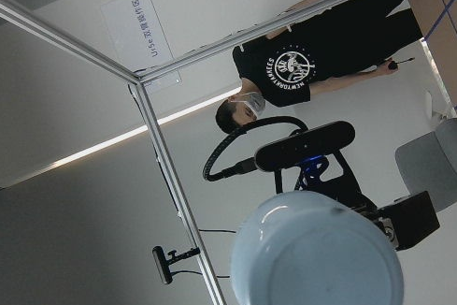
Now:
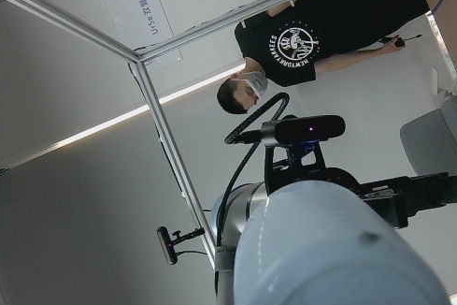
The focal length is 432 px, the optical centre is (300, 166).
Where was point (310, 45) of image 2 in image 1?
[307, 68]
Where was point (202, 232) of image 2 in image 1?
[197, 252]
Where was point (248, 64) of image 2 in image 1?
[244, 85]
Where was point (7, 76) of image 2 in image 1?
[8, 96]
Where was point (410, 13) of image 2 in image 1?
[404, 40]
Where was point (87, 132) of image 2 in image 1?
[85, 152]
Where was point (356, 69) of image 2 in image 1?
[352, 92]
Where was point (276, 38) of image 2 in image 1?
[273, 61]
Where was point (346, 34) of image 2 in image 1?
[342, 58]
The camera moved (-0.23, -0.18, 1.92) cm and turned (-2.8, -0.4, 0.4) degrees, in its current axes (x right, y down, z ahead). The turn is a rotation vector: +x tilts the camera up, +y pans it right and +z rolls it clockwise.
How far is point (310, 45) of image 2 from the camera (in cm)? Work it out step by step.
Match in image 1: (307, 68)
Lens distortion: small
Without the rotation = (307, 68) rotated by (2.8, 0.4, -0.4) degrees = (309, 45)
Parallax in x = 309 − 310 = -1 px, too small to triangulate
Estimated depth ≈ 219.8 cm
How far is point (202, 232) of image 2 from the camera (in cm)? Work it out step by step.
Match in image 1: (197, 252)
Lens distortion: small
Without the rotation = (197, 252) rotated by (2.8, 0.4, -0.4) degrees = (202, 231)
Parallax in y = 231 − 232 = -1 px, too small to triangulate
Estimated depth ≈ 133.8 cm
